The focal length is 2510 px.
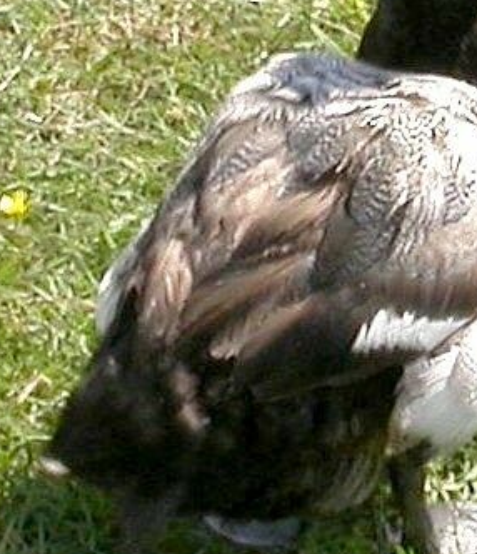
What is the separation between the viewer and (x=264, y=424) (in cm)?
398

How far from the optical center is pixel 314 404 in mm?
4004

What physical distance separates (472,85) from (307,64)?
29 cm

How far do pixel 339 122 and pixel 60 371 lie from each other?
0.79 metres

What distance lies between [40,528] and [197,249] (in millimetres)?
622

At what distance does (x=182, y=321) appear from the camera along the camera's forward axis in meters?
3.92

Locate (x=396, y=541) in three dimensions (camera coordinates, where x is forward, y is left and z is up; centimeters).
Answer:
(436, -27, -46)

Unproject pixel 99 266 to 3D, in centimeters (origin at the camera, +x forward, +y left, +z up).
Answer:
(486, 27, 2)

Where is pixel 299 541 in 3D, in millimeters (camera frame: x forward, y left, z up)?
(4344, -105, -456)

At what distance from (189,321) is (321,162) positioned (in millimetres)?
366

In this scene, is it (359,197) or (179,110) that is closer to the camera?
(359,197)

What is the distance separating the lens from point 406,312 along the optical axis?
3985 mm

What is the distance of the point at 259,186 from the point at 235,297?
235 mm

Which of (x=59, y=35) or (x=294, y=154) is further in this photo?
(x=59, y=35)

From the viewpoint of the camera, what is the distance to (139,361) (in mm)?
3923

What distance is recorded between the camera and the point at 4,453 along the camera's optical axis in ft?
14.4

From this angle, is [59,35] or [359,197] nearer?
[359,197]

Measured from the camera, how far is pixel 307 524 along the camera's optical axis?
438 centimetres

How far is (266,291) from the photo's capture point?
392 cm

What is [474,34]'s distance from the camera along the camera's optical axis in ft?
14.4

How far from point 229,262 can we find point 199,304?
0.29ft
